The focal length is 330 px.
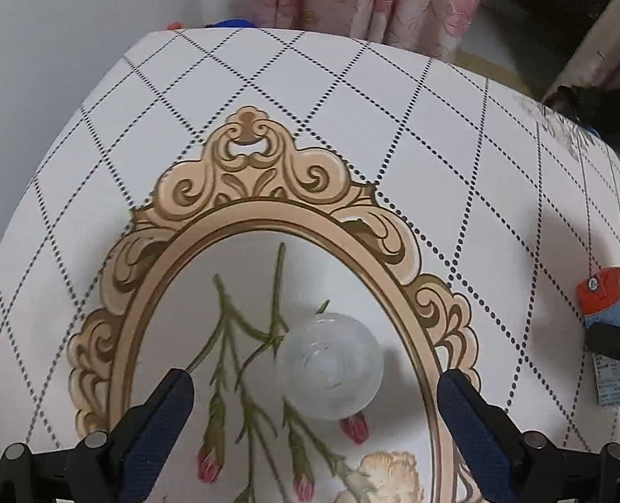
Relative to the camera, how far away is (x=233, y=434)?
122mm

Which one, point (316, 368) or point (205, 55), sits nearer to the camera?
point (316, 368)

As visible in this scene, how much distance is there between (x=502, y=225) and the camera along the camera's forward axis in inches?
6.93

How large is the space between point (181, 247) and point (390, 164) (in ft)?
0.419

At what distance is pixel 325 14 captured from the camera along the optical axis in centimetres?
61.6

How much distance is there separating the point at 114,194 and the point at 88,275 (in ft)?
0.170

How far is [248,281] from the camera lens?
0.497 ft

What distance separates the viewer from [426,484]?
11.5 cm

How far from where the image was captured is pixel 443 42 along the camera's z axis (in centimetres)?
68.0

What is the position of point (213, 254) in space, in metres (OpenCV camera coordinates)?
(-0.048, 0.001, 0.156)

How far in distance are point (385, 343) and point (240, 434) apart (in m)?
0.078

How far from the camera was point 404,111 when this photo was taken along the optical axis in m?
0.209

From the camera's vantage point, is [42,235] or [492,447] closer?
[492,447]

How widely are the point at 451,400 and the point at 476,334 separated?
66 millimetres

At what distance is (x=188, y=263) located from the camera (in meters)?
0.153

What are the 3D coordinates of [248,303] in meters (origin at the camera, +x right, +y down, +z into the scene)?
(-0.028, 0.024, 0.147)

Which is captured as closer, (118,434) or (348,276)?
(118,434)

